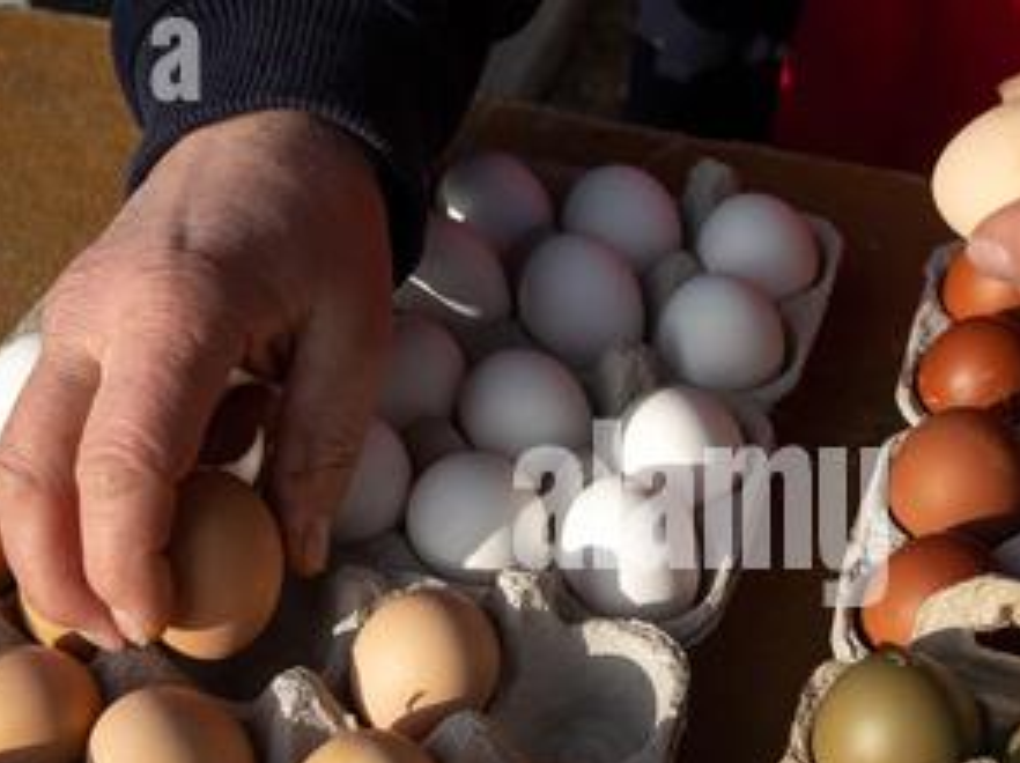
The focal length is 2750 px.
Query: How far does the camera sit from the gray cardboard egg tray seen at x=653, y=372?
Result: approximately 82.8cm
